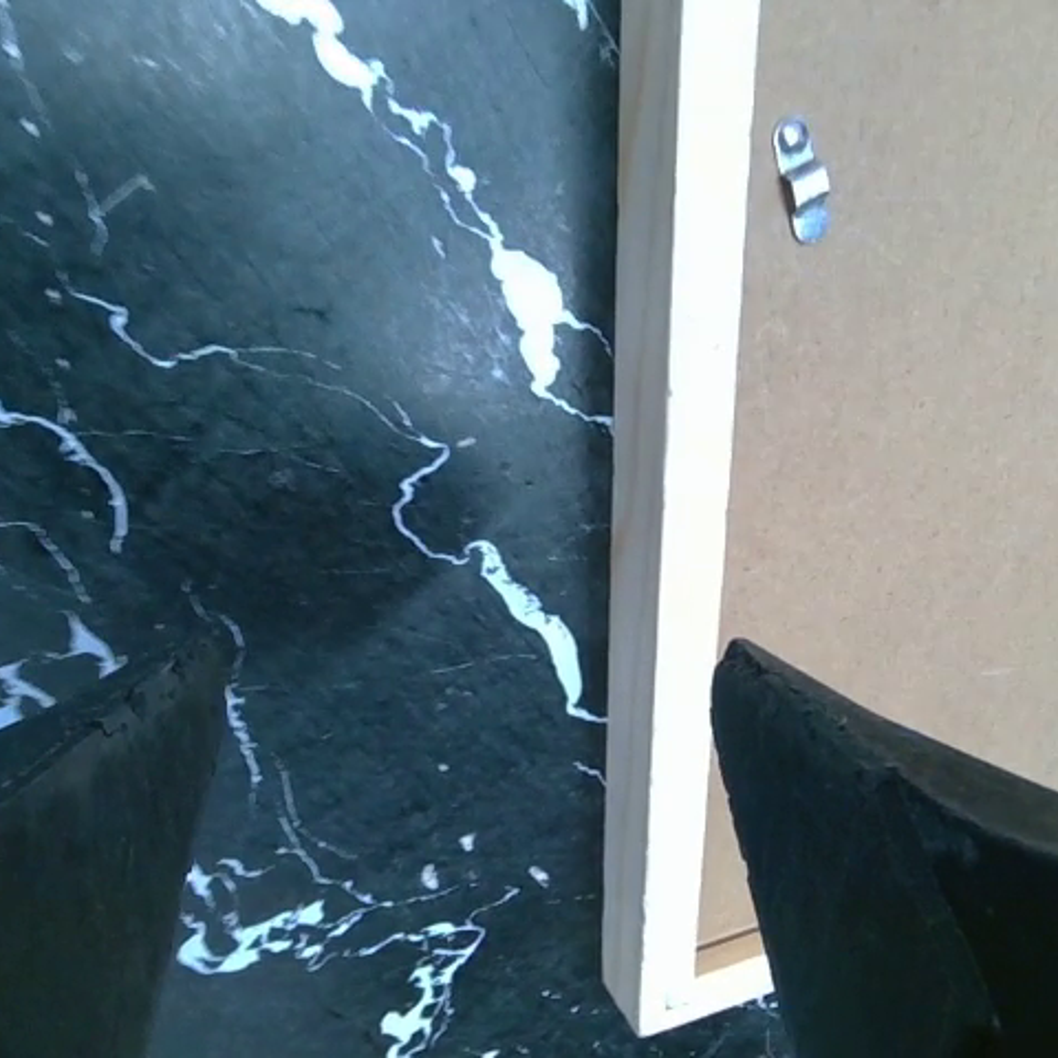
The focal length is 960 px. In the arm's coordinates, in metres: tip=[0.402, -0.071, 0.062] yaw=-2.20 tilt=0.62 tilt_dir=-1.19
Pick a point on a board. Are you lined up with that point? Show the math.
Board: at (1023, 463)
Where the gripper would land, going straight down: (391, 557)
Error right in the image ≈ 0.149 m
Error up in the image ≈ 0.007 m
Image right, in the arm's axes = (cos(yaw), sin(yaw)) = (cos(-2.20), sin(-2.20)) = (-0.589, -0.808)
Image up, in the arm's axes = (-sin(yaw), cos(yaw)) = (0.808, -0.589)
Move = error right × image right + error up × image up = 0.149 × (-0.589, -0.808) + 0.007 × (0.808, -0.589) = (-0.082, -0.125) m
Goal = tip + move = (0.402, -0.071) + (-0.082, -0.125) = (0.320, -0.196) m
Distance to move = √((-0.082)² + (-0.125)²) = 0.149 m
Lined up (within 0.02 m)? 0.149 ≥ 0.02, so no
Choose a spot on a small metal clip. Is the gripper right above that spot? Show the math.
Small metal clip: at (803, 175)
Where the gripper would land, going straight down: (391, 557)
Error right in the image ≈ 0.078 m
Error up in the image ≈ 0.070 m
Image right, in the arm's axes = (cos(yaw), sin(yaw)) = (cos(-2.20), sin(-2.20)) = (-0.589, -0.808)
Image up, in the arm's axes = (-sin(yaw), cos(yaw)) = (0.808, -0.589)
Move = error right × image right + error up × image up = 0.078 × (-0.589, -0.808) + 0.070 × (0.808, -0.589) = (0.011, -0.104) m
Goal = tip + move = (0.402, -0.071) + (0.011, -0.104) = (0.413, -0.175) m
Distance to move = √(0.011² + (-0.104)²) = 0.105 m
Lined up (within 0.02 m)? 0.105 ≥ 0.02, so no
